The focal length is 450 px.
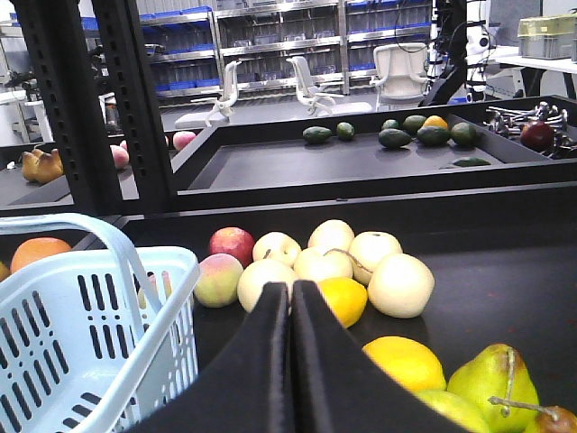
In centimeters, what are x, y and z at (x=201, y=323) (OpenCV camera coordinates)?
(-11.7, 16.6, 61.8)

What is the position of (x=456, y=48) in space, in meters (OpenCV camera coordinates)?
(0.860, -0.786, 2.271)

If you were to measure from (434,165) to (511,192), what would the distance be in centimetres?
39.8

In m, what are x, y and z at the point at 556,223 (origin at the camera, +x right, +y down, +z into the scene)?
(0.468, 0.034, 0.779)

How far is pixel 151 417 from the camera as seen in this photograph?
0.061 meters

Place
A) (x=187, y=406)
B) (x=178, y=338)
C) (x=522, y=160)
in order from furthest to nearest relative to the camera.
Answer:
(x=522, y=160) > (x=178, y=338) > (x=187, y=406)

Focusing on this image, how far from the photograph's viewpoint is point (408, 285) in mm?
547

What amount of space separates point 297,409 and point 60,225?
0.285 m

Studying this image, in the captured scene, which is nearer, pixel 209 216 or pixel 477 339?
pixel 477 339

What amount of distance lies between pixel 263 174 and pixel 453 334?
774 millimetres

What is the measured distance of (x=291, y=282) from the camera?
57.8cm

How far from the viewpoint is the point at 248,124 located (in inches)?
62.39

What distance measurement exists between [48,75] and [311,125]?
0.930 m

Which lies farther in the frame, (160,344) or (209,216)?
(209,216)

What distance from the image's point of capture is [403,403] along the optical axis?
66 millimetres

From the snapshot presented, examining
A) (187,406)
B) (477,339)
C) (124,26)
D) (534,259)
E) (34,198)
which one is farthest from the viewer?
(34,198)

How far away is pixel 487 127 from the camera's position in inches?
57.65

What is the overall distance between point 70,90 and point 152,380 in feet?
2.066

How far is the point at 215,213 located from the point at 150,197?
0.444 feet

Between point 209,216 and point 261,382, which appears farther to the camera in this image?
point 209,216

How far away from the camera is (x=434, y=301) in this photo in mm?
607

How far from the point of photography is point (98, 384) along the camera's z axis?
1.702 feet

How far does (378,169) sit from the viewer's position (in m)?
1.169
